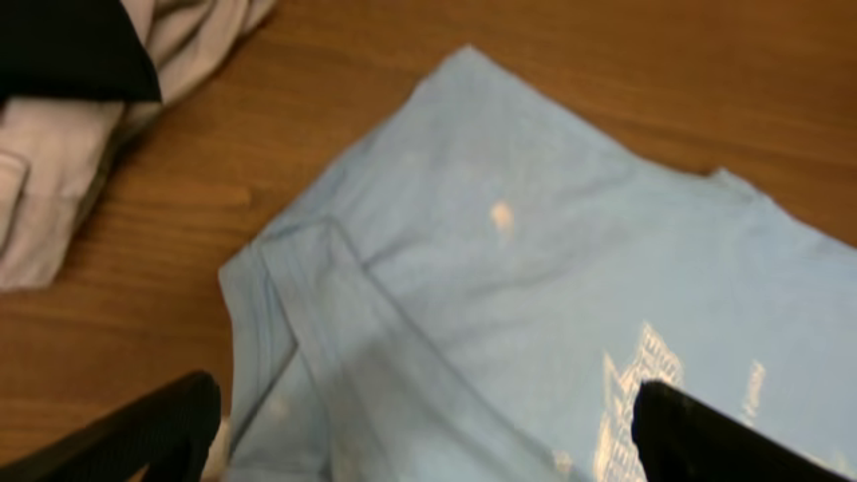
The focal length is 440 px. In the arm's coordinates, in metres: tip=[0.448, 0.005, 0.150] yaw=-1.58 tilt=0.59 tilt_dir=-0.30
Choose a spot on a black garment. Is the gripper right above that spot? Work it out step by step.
Black garment: at (72, 52)
Where the gripper would land: (377, 329)
Gap right in the picture: about -0.105 m
Gap up in the picture: about 0.095 m
Picture right, in the arm's axes = (cos(yaw), sin(yaw)) = (cos(-1.58), sin(-1.58)) = (-0.009, -1.000)
Picture up, in the arm's axes = (-sin(yaw), cos(yaw)) = (1.000, -0.009)
Move = gap right * picture right + gap up * picture up = -0.105 * (-0.009, -1.000) + 0.095 * (1.000, -0.009) = (0.096, 0.104) m
New position = tip + move = (0.448, 0.005) + (0.096, 0.104) = (0.544, 0.109) m
Length of the move = sqrt(0.096^2 + 0.104^2) = 0.142 m
Lined up (within 0.02 m)? 0.142 >= 0.02, so no
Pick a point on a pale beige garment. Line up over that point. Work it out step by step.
Pale beige garment: at (60, 134)
Where the gripper would land: (377, 329)
Gap right in the picture: about -0.129 m
Gap up in the picture: about 0.081 m
Picture right, in the arm's axes = (cos(yaw), sin(yaw)) = (cos(-1.58), sin(-1.58)) = (-0.009, -1.000)
Picture up, in the arm's axes = (-sin(yaw), cos(yaw)) = (1.000, -0.009)
Move = gap right * picture right + gap up * picture up = -0.129 * (-0.009, -1.000) + 0.081 * (1.000, -0.009) = (0.082, 0.128) m
New position = tip + move = (0.448, 0.005) + (0.082, 0.128) = (0.530, 0.133) m
Length of the move = sqrt(0.082^2 + 0.128^2) = 0.152 m
Lined up to begin with (within 0.02 m)? 0.152 >= 0.02, so no
